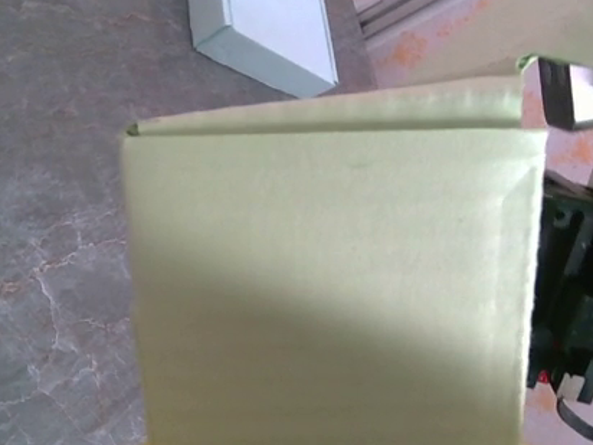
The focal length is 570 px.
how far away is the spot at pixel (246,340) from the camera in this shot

It's 6.1 cm away.

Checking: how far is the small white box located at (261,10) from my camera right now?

Its depth is about 49.6 cm.

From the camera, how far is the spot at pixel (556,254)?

About 16.8 cm from the camera.

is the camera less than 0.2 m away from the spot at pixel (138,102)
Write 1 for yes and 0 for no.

0

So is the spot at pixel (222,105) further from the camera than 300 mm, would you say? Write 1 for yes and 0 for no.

1

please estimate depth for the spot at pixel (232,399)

The depth is 6.2 cm.

